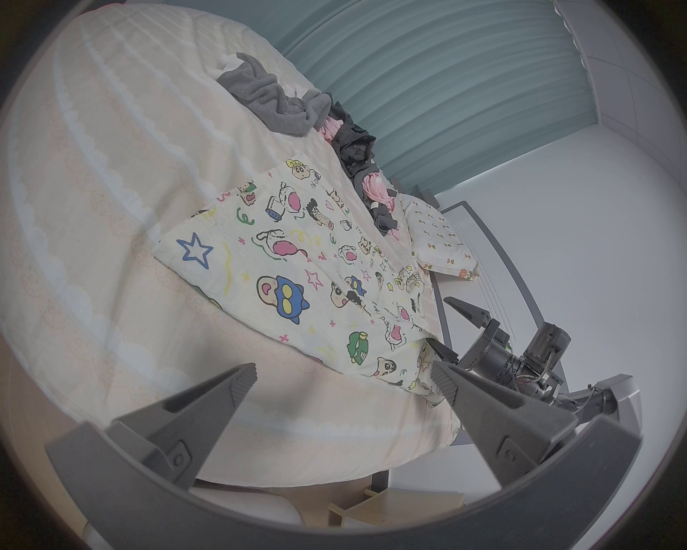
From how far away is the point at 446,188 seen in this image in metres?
1.478

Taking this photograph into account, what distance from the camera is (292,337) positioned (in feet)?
0.531

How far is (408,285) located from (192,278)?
1.659 ft

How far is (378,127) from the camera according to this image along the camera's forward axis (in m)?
1.176

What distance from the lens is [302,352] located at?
173 millimetres

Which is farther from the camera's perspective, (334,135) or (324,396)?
(334,135)

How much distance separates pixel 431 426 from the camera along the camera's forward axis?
357 millimetres

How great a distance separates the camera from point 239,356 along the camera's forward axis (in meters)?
0.125

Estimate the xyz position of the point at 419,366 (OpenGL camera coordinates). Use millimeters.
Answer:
(142, -169, -309)

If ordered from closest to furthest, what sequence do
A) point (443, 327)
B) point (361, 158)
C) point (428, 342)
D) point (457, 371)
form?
point (457, 371), point (428, 342), point (361, 158), point (443, 327)

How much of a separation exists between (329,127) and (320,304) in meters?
0.557

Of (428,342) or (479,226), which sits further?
(479,226)

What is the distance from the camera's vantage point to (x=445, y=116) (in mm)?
1022

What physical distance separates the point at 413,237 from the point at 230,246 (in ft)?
2.892

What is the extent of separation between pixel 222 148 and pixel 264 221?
11.7cm

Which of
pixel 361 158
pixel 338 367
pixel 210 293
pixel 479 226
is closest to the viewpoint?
pixel 210 293

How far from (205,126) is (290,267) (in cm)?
21.7

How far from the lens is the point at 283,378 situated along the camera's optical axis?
0.146 meters

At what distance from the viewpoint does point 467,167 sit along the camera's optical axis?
1299 millimetres

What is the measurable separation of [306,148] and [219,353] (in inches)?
16.51

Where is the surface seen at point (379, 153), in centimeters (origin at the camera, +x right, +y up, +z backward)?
(30.6, 100.0, -134.3)

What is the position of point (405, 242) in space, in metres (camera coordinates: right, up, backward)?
(0.264, 0.138, -0.750)

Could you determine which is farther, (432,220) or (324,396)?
(432,220)
